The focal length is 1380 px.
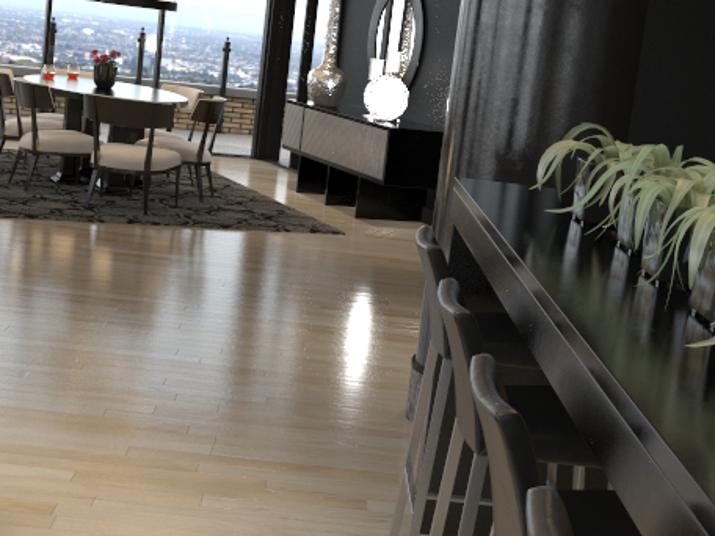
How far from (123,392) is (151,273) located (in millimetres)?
2436

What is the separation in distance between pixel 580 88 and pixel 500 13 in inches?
16.1

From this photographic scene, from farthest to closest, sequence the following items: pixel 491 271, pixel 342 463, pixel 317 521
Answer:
pixel 342 463 → pixel 317 521 → pixel 491 271

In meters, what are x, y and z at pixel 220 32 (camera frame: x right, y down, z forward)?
(-1.38, -2.37, 13.98)

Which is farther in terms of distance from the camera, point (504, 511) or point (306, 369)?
point (306, 369)

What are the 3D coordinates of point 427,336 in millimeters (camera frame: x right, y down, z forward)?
(266, 260, 5253)

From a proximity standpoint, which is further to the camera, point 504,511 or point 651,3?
point 651,3

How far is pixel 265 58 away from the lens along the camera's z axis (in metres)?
14.2

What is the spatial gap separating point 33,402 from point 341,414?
115 centimetres

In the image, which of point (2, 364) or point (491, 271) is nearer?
point (491, 271)

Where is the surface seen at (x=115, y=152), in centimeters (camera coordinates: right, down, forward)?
(-168, -80, 964)

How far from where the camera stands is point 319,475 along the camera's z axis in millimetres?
4580

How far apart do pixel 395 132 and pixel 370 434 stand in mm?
5459

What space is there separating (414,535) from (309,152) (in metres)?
8.39

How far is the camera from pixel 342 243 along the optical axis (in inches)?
374

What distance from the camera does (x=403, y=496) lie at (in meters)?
3.93

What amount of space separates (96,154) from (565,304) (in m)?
7.72

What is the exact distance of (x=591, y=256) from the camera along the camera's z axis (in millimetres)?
2812

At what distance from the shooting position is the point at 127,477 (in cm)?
436

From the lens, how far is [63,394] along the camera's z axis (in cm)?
517

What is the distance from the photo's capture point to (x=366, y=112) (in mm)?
11785

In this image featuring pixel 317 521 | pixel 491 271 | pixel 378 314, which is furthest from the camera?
pixel 378 314

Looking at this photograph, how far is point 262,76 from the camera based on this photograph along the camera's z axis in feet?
46.5
